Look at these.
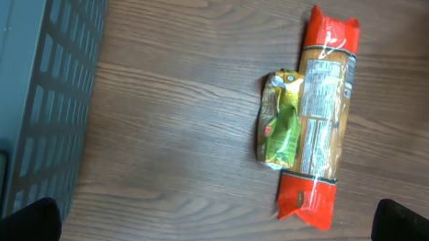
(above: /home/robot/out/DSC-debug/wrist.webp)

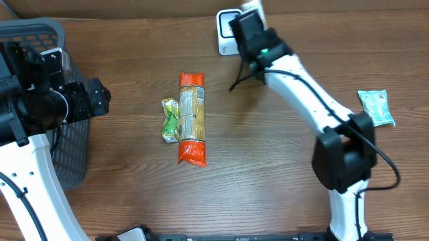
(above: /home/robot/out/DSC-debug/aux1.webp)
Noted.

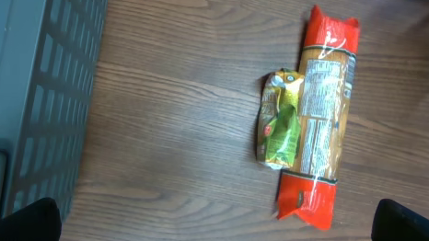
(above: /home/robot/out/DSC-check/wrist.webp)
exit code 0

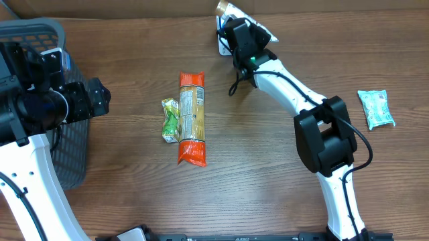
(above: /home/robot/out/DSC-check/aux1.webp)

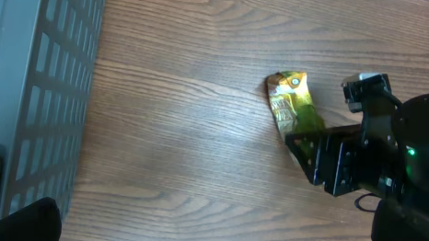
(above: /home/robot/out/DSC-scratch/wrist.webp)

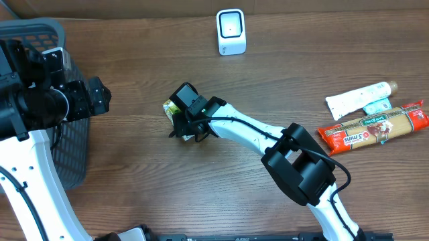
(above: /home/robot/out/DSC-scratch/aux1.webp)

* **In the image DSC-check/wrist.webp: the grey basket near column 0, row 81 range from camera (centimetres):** 17.4
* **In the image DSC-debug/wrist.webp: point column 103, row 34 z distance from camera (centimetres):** 41.9
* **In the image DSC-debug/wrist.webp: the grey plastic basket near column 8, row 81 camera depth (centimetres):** 17.4
